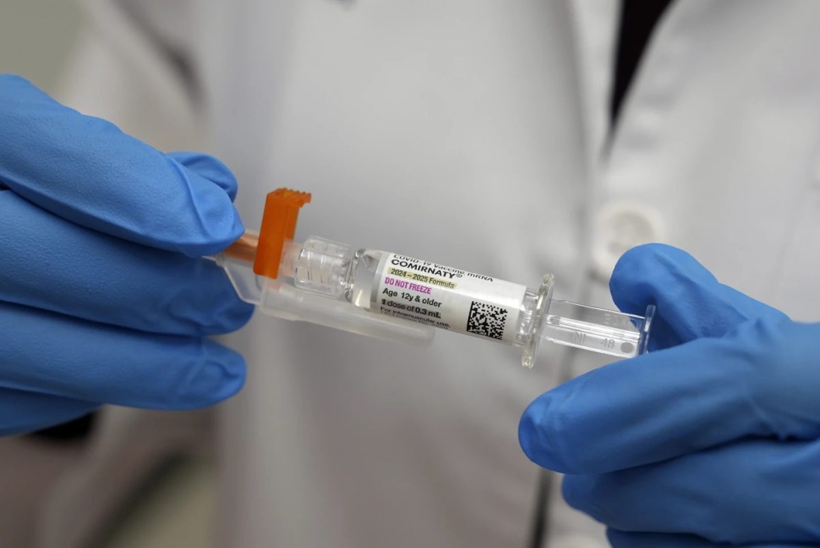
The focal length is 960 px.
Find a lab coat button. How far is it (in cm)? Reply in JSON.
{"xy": [622, 233], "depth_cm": 20.3}
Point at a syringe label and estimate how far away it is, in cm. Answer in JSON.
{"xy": [446, 298], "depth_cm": 17.9}
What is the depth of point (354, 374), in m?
0.229
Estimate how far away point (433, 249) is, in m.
0.216
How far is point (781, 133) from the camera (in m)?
0.195
